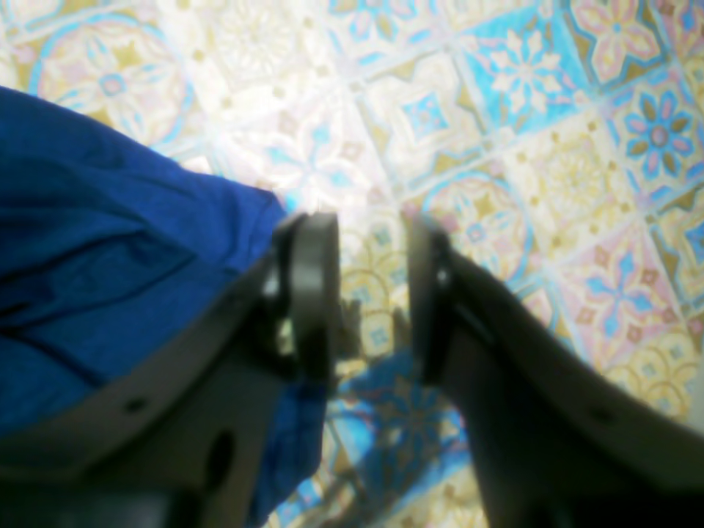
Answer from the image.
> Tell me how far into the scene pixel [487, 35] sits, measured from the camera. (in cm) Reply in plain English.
It's about 29.2 cm away.
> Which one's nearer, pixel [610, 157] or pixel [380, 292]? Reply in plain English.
Pixel [380, 292] sits closer.
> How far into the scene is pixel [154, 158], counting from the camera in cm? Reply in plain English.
Depth: 23.9 cm.
